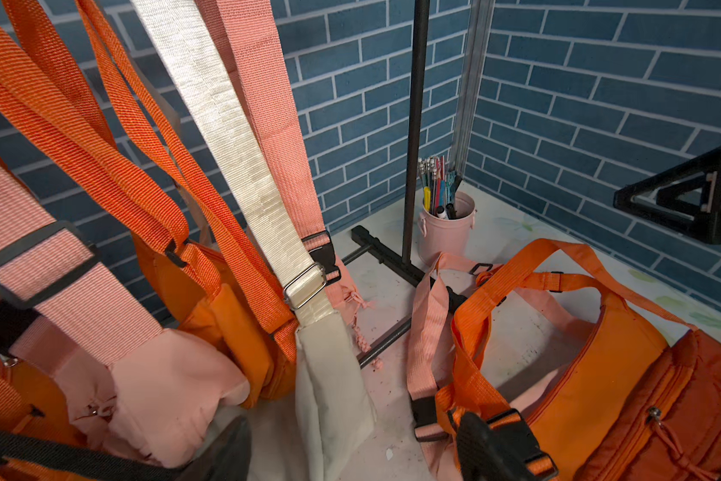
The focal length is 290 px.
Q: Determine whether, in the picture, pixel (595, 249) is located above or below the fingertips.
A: above
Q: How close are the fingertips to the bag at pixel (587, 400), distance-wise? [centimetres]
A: around 38 cm
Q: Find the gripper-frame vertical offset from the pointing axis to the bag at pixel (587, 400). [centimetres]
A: down 21 cm
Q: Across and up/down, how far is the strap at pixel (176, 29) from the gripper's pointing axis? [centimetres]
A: left 10 cm, up 12 cm
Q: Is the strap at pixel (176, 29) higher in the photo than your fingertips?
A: yes
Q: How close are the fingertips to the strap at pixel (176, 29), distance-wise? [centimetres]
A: around 21 cm
